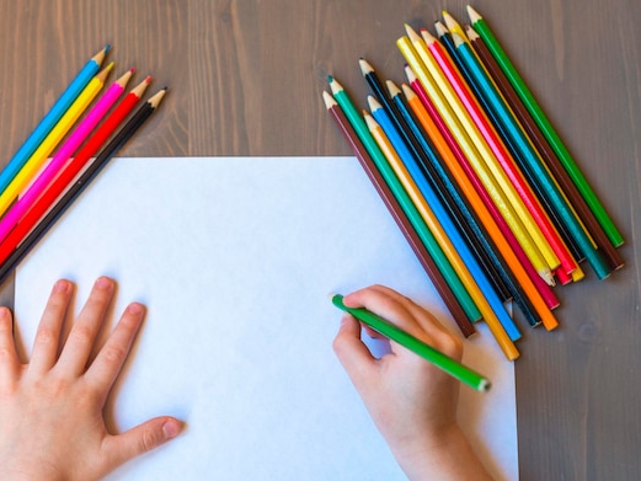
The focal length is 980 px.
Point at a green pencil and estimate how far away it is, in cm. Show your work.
Location: (528, 154)
Edges: (454, 33), (604, 277)
Span in the image = √((604 − 454)² + (277 − 33)²) = 286 px
Physical span ≈ 17.0 cm
Distance = focal length × physical span / span in the image = 980 × 17.0 / 286 = 58.3 cm
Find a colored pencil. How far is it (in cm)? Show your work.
Location: (474, 158)
Edges: (400, 39), (553, 283)
Span in the image = √((553 − 400)² + (283 − 39)²) = 288 px
Physical span ≈ 17.1 cm
Distance = focal length × physical span / span in the image = 980 × 17.1 / 288 = 58.2 cm
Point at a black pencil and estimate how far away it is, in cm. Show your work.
Location: (441, 185)
Edges: (362, 59), (509, 298)
Span in the image = √((509 − 362)² + (298 − 59)²) = 281 px
Physical span ≈ 16.7 cm
Distance = focal length × physical span / span in the image = 980 × 16.7 / 281 = 58.2 cm
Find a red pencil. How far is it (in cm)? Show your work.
Location: (501, 151)
Edges: (425, 31), (572, 270)
Span in the image = √((572 − 425)² + (270 − 31)²) = 281 px
Physical span ≈ 16.6 cm
Distance = focal length × physical span / span in the image = 980 × 16.6 / 281 = 57.9 cm
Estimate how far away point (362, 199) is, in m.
0.586
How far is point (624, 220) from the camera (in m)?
0.586
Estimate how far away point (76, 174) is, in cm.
58.5
